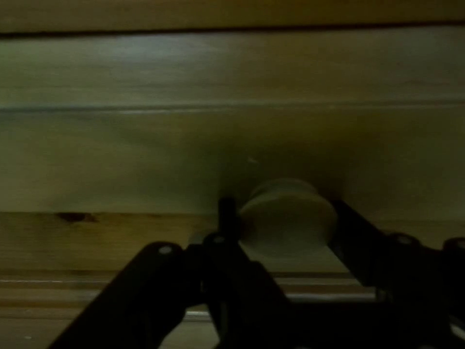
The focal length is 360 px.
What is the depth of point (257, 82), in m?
0.119
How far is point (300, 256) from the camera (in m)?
0.154
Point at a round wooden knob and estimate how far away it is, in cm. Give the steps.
Location: (287, 232)
Edges: (238, 218), (336, 218)
Size in pixels = 336 − 238 = 98 px
True size ≈ 3.9 cm
Depth = focal length × true size / size in pixels = 360 × 3.9 / 98 = 14.3 cm
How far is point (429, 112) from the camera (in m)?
0.123
